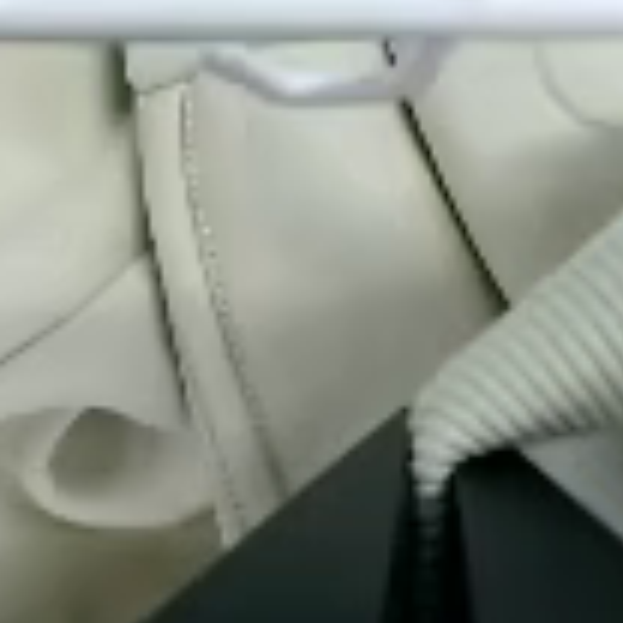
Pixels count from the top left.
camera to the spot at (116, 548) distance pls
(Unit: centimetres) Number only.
34.2
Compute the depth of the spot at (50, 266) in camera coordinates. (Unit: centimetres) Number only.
28.3
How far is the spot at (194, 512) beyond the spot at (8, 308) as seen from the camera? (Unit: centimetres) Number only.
5.8
